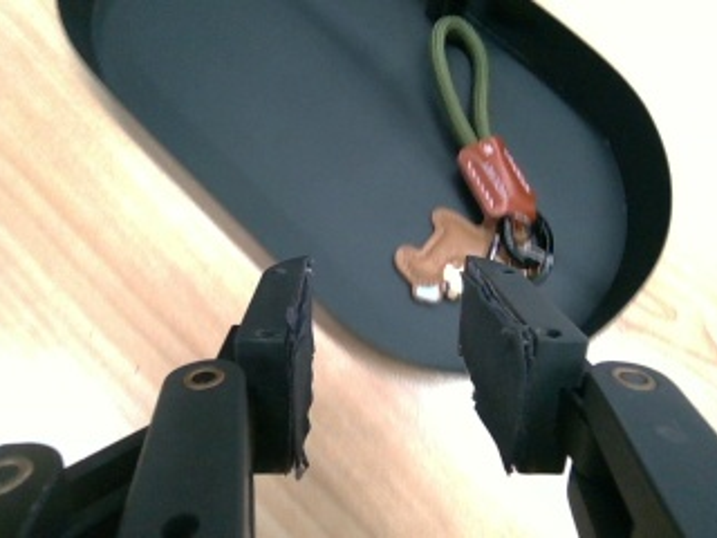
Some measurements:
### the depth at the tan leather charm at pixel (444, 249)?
About 0.210 meters.

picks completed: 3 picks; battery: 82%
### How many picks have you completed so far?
I have completed 3 picks.

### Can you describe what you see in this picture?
Your two dark gripper jaws are open over a light wooden surface, beside a dark rounded tray holding a keychain with a green cord loop, a reddish-brown leather piece and a tan animal-shaped charm.

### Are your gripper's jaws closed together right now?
No, there is a gap between the two jaws.

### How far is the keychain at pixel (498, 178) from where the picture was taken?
About 0.202 meters.

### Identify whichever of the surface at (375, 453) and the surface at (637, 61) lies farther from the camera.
The surface at (637, 61).

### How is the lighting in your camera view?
Bright, with some washed-out areas

